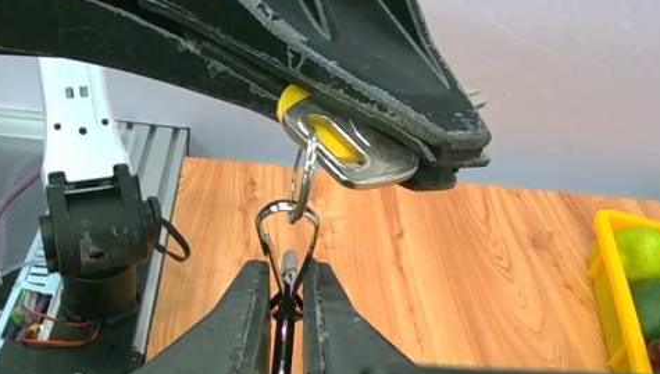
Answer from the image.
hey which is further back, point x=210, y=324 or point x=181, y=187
Checking point x=210, y=324 against point x=181, y=187, the farther from the camera turns out to be point x=181, y=187.
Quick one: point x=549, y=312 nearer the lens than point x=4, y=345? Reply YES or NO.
NO
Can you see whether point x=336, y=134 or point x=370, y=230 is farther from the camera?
Given point x=336, y=134 and point x=370, y=230, the farther one from the lens is point x=370, y=230.
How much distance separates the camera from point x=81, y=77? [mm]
In this image, the depth of point x=81, y=77 is roughly 434 mm.
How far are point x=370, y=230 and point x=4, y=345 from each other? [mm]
The direct distance between point x=370, y=230 and point x=4, y=345 works out to 389 mm.
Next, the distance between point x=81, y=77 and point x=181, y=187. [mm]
Point x=81, y=77 and point x=181, y=187 are 263 mm apart.
